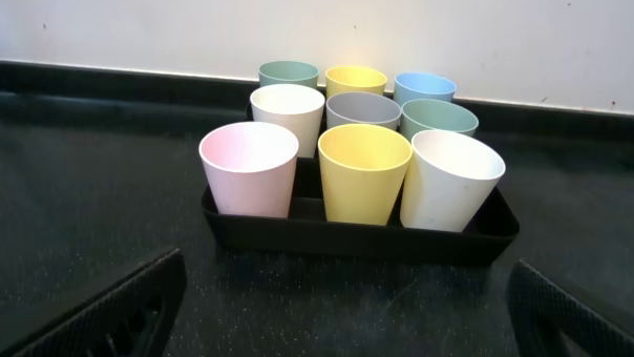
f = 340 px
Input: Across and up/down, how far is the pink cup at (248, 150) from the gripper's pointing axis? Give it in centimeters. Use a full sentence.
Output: In the gripper's own frame, pointing the fingers straight at the pink cup at (248, 150) calls for a shift of 8 centimetres left and 5 centimetres down.
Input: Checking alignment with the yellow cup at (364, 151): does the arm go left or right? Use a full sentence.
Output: To center on the yellow cup at (364, 151), the arm must translate right.
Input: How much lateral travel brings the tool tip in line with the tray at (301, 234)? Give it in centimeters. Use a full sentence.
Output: Laterally, the tray lies away from the gripper tips by 3 centimetres left.
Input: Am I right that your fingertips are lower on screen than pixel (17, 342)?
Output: No.
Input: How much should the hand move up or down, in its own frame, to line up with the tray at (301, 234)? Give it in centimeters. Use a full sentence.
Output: The up/down move of the end effector in its own frame that lines it up with the tray at (301, 234) is 10 centimetres down.
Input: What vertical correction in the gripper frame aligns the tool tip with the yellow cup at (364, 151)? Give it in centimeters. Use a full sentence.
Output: The up/down offset of the yellow cup at (364, 151) from the tool axis, in the tool frame, is 5 centimetres down.
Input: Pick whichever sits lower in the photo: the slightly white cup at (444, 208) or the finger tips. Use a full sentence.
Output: In the photo, the finger tips appear lower than the slightly white cup at (444, 208).
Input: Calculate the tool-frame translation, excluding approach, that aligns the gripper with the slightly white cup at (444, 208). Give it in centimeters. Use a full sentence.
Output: The alignment correction needed for the slightly white cup at (444, 208) in the gripper's frame is 8 centimetres right and 7 centimetres down.
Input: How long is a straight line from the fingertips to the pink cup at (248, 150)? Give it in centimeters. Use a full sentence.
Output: The pink cup at (248, 150) sits 22 centimetres from the gripper's fingertips.
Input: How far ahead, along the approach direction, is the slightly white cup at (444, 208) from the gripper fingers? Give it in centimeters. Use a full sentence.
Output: The fingertips would draw level with the slightly white cup at (444, 208) after a forward move of 16 centimetres.
